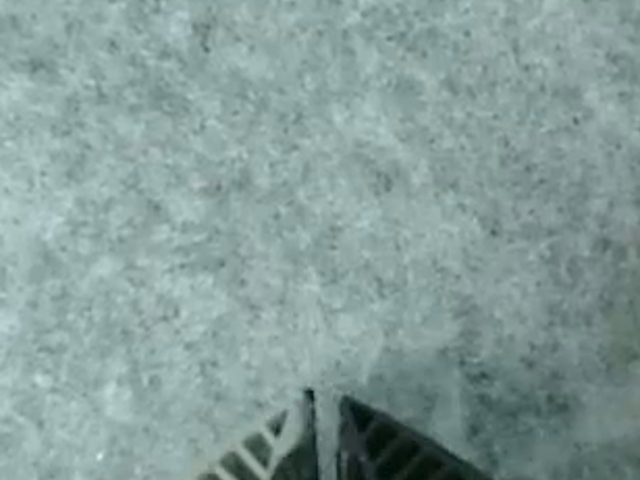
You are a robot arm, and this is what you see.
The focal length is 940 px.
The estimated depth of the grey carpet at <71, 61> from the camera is 14 centimetres.
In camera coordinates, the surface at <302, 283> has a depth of 13 centimetres.
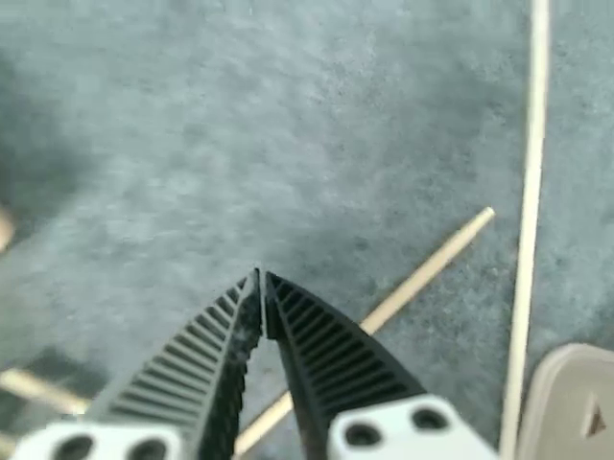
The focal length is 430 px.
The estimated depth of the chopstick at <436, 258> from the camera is 17 centimetres.
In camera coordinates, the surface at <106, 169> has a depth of 16 centimetres.
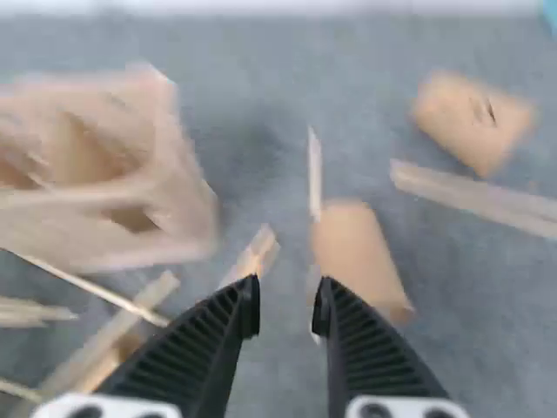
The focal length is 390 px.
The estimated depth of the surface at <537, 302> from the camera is 32 centimetres.
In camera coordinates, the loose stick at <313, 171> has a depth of 36 centimetres.
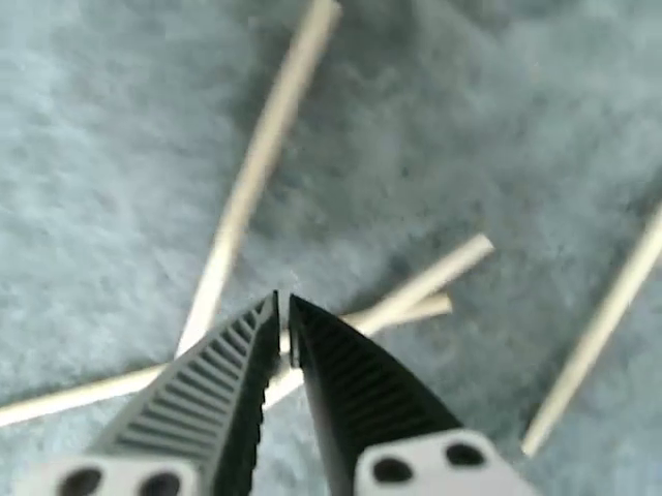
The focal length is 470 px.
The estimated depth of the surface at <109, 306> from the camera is 14 centimetres.
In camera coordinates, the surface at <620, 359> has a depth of 14 centimetres.
